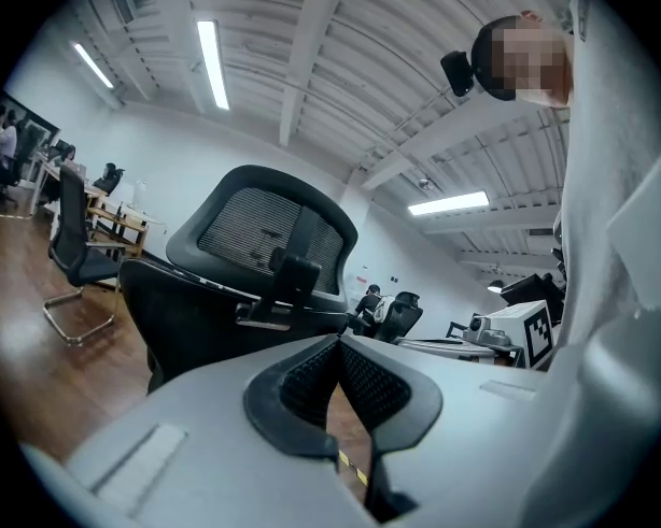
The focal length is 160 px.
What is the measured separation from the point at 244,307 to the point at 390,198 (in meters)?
3.434

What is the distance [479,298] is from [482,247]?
2862 millimetres

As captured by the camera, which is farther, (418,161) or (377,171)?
(377,171)

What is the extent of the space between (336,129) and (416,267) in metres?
3.220

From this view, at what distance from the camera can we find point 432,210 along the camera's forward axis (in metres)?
1.964

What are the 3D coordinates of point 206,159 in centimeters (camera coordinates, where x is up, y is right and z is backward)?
(167.3, -203.5, -198.4)

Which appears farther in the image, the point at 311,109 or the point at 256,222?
the point at 311,109

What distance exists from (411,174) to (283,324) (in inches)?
113.35

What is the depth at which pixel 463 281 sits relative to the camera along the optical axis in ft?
13.840

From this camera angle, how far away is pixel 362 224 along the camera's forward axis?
2738 millimetres

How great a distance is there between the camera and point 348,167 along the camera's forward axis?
8.787 feet

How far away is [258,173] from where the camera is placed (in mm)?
205

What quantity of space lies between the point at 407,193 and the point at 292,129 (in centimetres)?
232.6

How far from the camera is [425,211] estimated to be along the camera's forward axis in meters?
2.067

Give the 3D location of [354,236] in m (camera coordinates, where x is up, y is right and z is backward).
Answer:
(0.058, 0.050, -0.331)

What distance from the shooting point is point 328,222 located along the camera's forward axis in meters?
0.279

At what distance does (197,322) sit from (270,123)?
10.593 feet

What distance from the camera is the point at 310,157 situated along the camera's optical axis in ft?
8.013

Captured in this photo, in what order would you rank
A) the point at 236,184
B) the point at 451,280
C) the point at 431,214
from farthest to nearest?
the point at 451,280 > the point at 431,214 > the point at 236,184

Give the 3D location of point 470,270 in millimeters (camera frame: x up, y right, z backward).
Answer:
(-245, 4612, -4316)

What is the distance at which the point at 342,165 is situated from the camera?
104.06 inches

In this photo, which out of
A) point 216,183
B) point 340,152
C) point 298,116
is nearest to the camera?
point 298,116

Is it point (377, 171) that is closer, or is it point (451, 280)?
point (377, 171)
